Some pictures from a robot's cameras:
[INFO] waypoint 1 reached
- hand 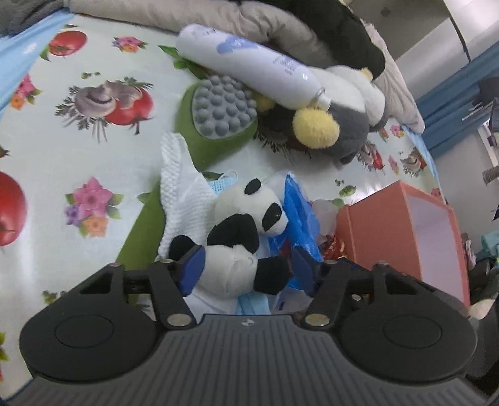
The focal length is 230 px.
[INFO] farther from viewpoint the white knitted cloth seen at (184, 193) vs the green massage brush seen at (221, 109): The green massage brush
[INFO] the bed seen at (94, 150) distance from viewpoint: 20 centimetres
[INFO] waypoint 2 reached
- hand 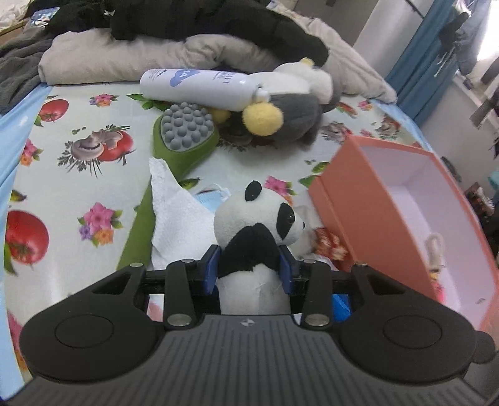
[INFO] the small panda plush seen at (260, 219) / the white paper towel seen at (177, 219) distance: 14 centimetres
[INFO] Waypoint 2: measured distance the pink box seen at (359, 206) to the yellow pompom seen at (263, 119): 17 centimetres
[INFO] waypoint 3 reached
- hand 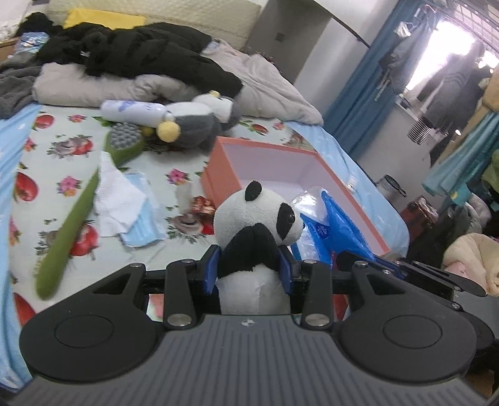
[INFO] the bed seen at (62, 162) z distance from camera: 39 centimetres
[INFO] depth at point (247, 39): 186 centimetres
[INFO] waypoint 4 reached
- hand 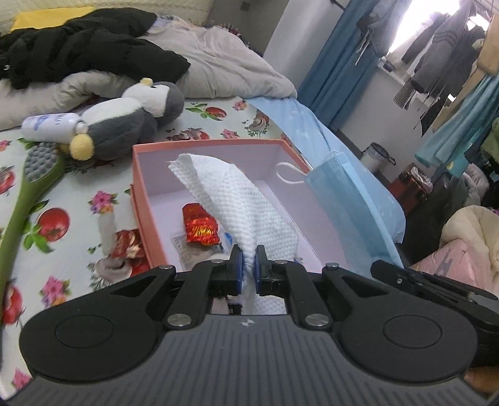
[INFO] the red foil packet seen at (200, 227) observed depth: 37 centimetres
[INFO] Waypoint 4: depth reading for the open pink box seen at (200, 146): 39 centimetres
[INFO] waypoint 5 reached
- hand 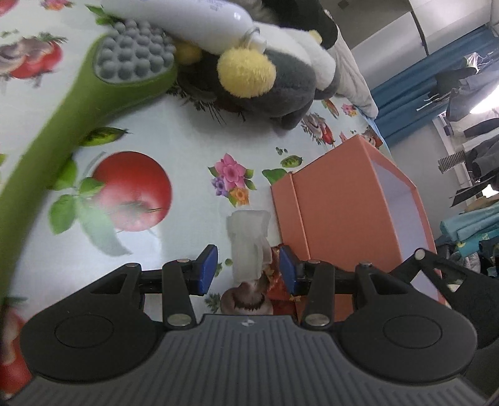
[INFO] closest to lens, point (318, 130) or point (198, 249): Point (198, 249)
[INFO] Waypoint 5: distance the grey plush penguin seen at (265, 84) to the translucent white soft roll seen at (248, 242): 15 centimetres
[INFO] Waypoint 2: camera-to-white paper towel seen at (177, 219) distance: 25 centimetres
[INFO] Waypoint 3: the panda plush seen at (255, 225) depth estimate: 14 centimetres
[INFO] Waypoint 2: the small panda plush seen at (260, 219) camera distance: 14 centimetres
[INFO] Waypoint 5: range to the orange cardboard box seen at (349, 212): 20 centimetres
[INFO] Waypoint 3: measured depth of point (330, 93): 233 centimetres
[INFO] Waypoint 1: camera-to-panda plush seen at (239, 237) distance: 18 centimetres
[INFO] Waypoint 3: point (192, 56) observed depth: 65 centimetres
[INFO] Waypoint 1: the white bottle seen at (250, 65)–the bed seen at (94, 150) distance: 20 centimetres
